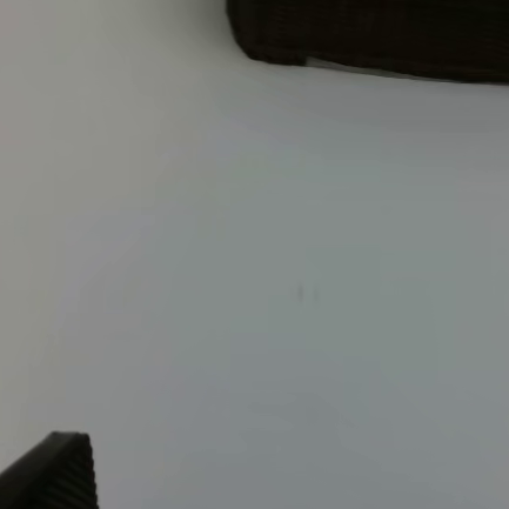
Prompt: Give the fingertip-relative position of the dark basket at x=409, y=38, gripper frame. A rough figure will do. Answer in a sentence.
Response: For the tool tip to get to the dark basket, move it 0.08 m to the right, 0.03 m up and 0.43 m forward.

